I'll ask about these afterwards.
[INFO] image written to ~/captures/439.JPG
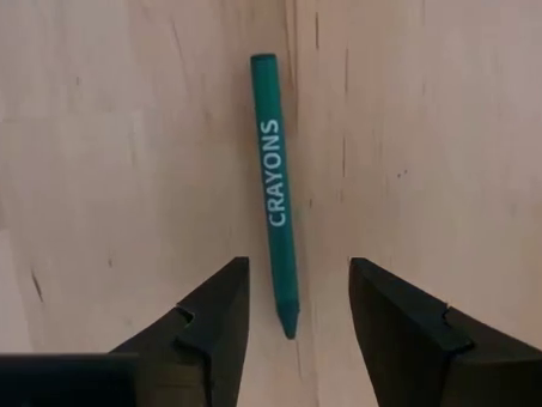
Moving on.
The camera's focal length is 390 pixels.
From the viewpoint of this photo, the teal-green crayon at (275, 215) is 4.6 inches away.
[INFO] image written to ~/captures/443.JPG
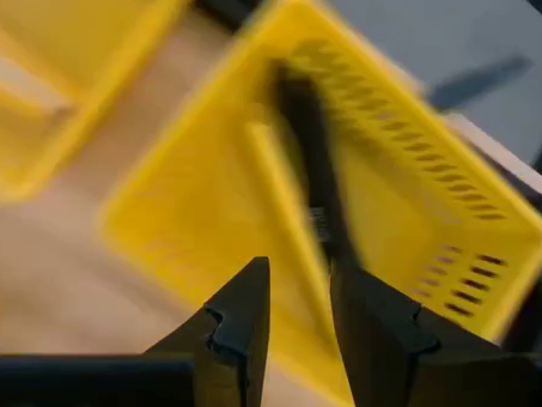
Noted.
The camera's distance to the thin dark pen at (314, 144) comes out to 7.0 inches.
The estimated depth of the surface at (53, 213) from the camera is 7.0 inches.
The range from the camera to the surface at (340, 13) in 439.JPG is 4.6 inches.
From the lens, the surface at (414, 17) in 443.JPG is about 43.3 inches away.
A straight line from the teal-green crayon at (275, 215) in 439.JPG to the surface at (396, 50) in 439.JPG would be 2.5 inches long.
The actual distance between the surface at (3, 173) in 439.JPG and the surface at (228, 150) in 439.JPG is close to 2.7 inches.
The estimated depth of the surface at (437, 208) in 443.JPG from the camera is 7.9 inches.
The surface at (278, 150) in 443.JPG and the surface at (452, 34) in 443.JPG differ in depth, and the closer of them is the surface at (278, 150) in 443.JPG.
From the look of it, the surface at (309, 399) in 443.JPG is 8.0 inches from the camera.
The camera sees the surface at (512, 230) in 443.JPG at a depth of 7.0 inches.
